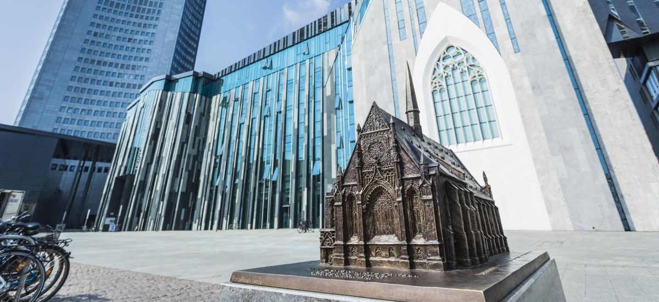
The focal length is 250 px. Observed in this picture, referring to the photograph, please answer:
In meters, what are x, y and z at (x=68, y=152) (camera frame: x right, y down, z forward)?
(-56.27, 0.30, 54.41)

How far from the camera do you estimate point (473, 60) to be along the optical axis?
23.1 m

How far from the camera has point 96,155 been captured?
56.4 m

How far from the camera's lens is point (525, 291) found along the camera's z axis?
2387 millimetres

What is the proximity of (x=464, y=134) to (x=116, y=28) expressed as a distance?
104753 millimetres

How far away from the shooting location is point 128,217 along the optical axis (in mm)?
41719

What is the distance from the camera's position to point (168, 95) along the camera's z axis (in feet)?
158

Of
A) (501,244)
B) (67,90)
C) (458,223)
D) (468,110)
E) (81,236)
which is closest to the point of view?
(458,223)

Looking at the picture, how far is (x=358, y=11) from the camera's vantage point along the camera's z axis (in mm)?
31328

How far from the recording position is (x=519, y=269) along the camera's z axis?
2.57 meters

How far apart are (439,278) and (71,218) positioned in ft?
255

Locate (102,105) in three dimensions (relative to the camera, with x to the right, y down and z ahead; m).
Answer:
(-64.68, -13.09, 71.94)

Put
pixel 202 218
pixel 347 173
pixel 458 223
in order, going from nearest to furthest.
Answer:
pixel 458 223 < pixel 347 173 < pixel 202 218

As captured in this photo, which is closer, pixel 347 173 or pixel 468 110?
pixel 347 173

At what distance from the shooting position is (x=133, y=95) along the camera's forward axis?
3004 inches

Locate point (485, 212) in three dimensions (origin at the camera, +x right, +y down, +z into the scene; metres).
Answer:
(2.69, 1.06, 4.36)

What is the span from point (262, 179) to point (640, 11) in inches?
1710

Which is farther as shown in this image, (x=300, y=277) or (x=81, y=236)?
(x=81, y=236)

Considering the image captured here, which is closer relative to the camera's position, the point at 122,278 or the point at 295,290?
the point at 295,290

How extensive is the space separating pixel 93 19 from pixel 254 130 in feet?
261

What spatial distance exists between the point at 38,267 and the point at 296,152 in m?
30.4

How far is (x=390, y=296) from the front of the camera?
2084 mm

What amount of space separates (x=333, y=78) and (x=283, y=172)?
14.8 m
